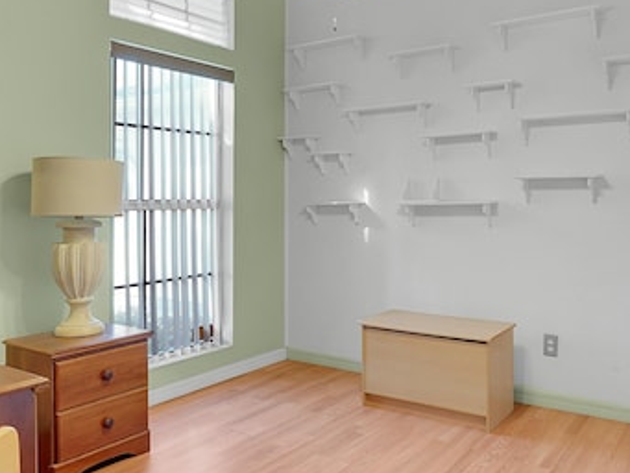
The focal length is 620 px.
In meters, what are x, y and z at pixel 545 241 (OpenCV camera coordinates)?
(1.36, 0.03, 3.54)

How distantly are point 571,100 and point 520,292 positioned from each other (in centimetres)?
117

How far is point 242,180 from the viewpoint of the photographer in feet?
14.4

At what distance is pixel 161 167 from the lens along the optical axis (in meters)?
3.96

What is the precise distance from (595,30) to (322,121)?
198 centimetres

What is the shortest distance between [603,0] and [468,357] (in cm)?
212

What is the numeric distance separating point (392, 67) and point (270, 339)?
2142mm

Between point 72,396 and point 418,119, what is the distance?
2.52 meters

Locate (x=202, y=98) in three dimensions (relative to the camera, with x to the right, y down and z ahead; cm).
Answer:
(-74, -92, 420)

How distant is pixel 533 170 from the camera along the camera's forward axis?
355 cm

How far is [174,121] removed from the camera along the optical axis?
13.2 ft

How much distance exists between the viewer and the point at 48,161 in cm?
296

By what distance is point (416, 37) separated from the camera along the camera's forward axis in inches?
157

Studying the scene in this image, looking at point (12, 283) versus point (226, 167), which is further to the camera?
point (226, 167)

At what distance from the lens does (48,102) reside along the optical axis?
3.32 meters

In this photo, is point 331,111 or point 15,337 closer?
point 15,337

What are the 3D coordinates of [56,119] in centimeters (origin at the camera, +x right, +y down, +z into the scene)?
(-133, -62, 336)

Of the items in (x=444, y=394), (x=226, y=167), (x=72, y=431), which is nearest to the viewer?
(x=72, y=431)

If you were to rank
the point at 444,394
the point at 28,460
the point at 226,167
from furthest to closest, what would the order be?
1. the point at 226,167
2. the point at 444,394
3. the point at 28,460

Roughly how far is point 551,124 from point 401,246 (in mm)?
1273

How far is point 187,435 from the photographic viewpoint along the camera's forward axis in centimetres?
341

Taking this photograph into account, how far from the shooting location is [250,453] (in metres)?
3.15

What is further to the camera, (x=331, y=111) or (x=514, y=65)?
(x=331, y=111)
